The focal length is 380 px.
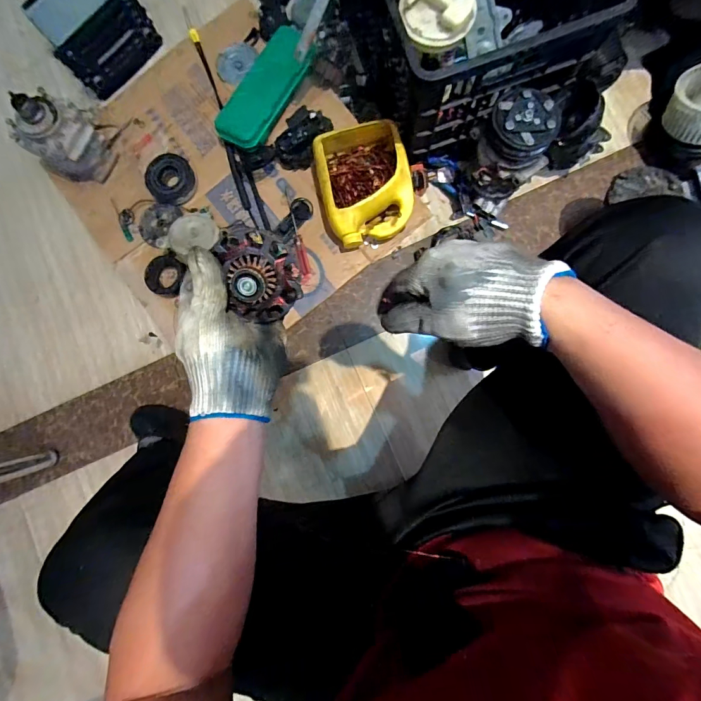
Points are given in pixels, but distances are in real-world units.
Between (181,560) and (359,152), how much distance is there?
806 millimetres

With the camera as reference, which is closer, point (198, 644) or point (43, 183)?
point (198, 644)

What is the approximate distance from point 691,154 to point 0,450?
5.259 ft

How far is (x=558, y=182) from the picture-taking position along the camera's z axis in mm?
829

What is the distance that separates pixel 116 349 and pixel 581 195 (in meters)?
1.086

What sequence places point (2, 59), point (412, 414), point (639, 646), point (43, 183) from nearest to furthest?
1. point (639, 646)
2. point (412, 414)
3. point (43, 183)
4. point (2, 59)

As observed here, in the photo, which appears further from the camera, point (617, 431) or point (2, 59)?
point (2, 59)

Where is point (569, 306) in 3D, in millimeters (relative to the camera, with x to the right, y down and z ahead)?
(138, -28, 237)

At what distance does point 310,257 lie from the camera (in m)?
0.827

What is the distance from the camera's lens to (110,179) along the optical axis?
89.2 centimetres

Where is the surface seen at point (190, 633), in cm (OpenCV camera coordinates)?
(-11.3, 20.0, 26.6)

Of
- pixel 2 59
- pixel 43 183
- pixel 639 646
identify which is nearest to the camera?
pixel 639 646

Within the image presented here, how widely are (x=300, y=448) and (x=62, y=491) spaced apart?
1.765ft

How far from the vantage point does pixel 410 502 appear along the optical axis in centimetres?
44.7

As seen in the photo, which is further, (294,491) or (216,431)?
(294,491)

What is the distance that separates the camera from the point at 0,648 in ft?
2.661

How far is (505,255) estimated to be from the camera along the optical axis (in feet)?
0.866

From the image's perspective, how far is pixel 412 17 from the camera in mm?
606

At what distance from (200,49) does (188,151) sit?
0.260 m

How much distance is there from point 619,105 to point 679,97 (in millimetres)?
119

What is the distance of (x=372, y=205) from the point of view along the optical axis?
746 mm

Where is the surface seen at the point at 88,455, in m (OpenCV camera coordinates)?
(-0.587, 0.235, 0.843)

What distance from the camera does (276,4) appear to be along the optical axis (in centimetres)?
88.5
